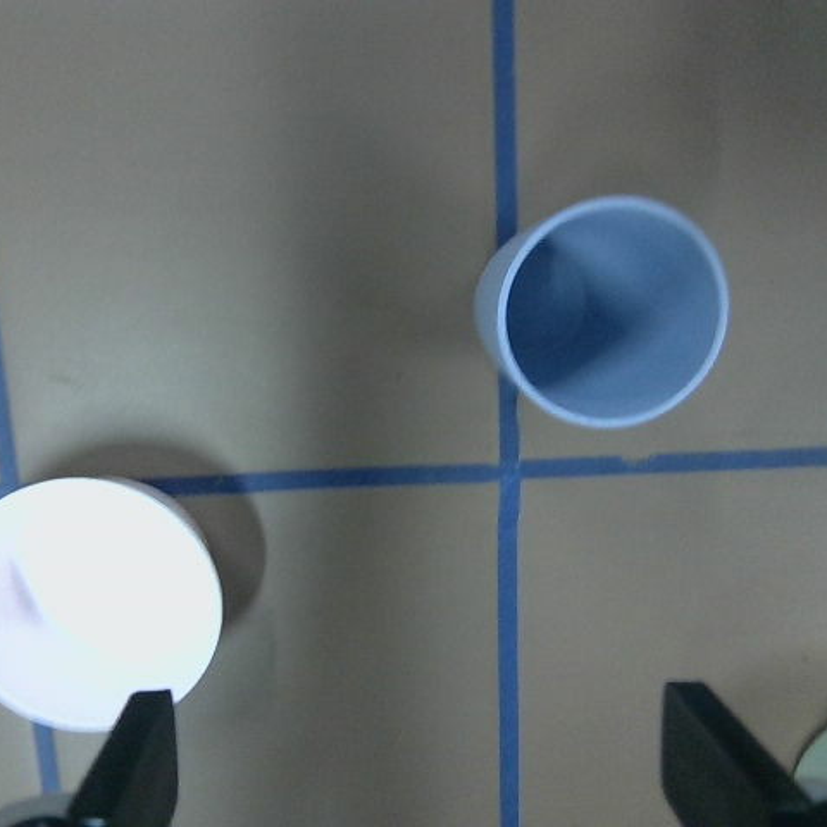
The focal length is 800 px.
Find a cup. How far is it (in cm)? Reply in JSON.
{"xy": [605, 302], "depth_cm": 35.3}
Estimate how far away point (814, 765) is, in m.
0.402
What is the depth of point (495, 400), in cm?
38.1
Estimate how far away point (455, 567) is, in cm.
39.6
